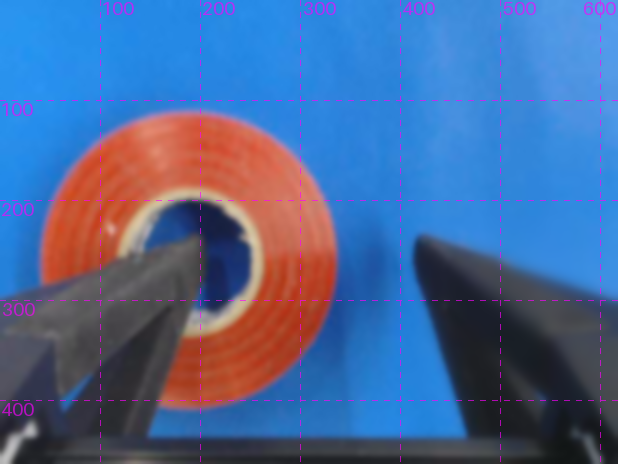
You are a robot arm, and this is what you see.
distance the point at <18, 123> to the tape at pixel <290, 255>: 8.6 cm.
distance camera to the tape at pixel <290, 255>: 15.5 cm.
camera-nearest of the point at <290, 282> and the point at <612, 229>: The point at <290, 282>.
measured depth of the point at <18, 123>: 17.1 cm.
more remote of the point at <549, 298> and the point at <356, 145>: The point at <356, 145>.
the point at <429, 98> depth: 17.8 cm.
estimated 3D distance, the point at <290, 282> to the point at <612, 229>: 10.1 cm.
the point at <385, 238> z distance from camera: 17.9 cm.
